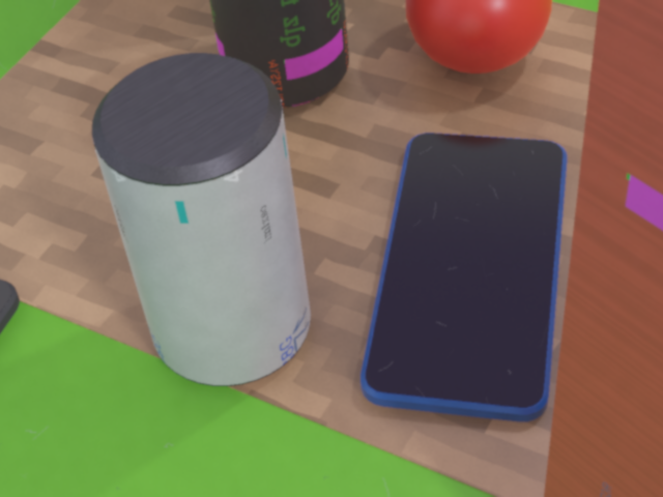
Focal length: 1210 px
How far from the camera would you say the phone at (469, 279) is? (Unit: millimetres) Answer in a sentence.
The estimated depth of the phone at (469, 279) from the camera is 501 millimetres.
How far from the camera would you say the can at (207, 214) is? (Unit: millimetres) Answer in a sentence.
The estimated depth of the can at (207, 214) from the camera is 406 millimetres.
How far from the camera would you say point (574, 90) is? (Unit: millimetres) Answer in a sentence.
The estimated depth of point (574, 90) from the camera is 585 millimetres.
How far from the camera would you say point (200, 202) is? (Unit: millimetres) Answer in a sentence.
The estimated depth of point (200, 202) from the camera is 401 millimetres.
